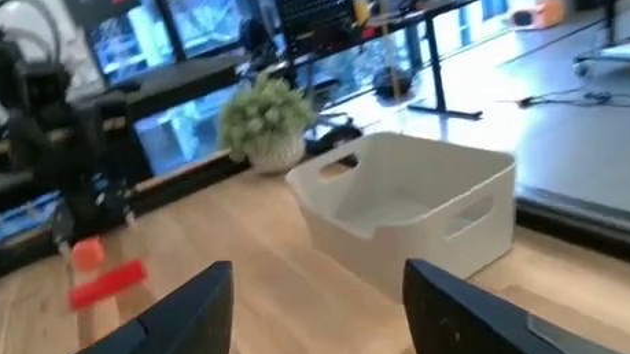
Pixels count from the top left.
Behind point 265,85, at a greater camera distance, sits point 566,192, by 141 cm.
From where the picture was taken, point 468,295 is about 9 cm away.
The distance between the camera and point 560,13 comes out to 510 cm.
The camera sees point 559,115 at a depth of 297 cm.
From where the picture was taken, point 347,37 is about 265 cm away.
Relative to the camera, point 455,286 sits at a depth of 9 cm.
The estimated distance from point 455,286 to point 265,85 is 64 cm.
Point 468,295 and point 559,115 sit about 329 cm from each other.
